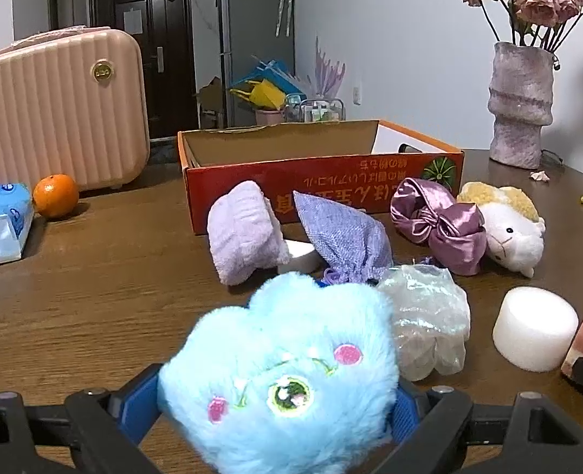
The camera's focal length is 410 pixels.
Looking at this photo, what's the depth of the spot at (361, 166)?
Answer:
42.6 centimeters.
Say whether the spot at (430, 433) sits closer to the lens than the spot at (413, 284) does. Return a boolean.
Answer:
True
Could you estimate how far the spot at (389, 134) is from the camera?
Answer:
62.7 centimeters.
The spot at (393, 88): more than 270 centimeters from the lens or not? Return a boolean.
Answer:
False
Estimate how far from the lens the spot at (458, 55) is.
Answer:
115.2 centimeters.
